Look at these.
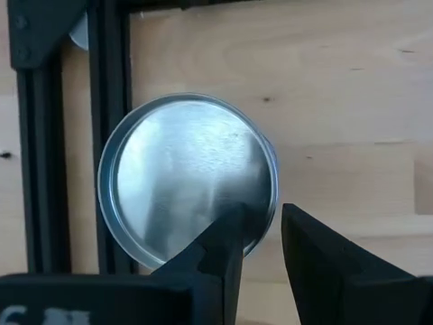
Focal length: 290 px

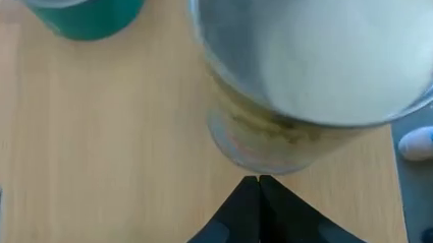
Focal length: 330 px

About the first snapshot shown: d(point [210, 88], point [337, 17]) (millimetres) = 91
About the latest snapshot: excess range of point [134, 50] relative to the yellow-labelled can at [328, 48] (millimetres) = 100
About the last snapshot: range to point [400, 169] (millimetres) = 1017
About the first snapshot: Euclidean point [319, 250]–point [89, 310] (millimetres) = 51
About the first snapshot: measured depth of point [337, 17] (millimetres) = 180
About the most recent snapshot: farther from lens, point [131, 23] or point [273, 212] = point [131, 23]
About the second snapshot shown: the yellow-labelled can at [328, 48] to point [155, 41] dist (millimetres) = 122
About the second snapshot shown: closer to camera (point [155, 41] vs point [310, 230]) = point [310, 230]
